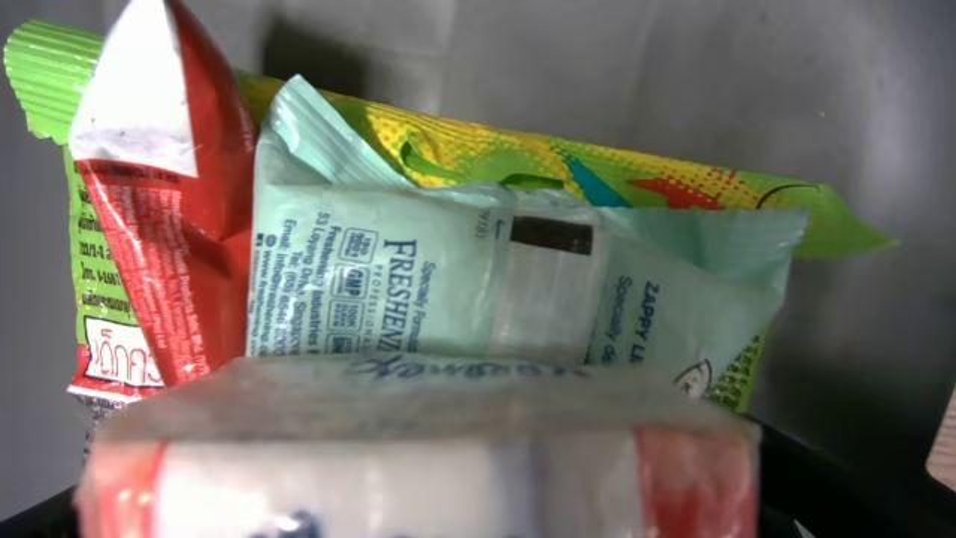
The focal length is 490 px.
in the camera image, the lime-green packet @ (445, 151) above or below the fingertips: Above.
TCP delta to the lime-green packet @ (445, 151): Left: 0 cm, up: 5 cm, forward: 2 cm.
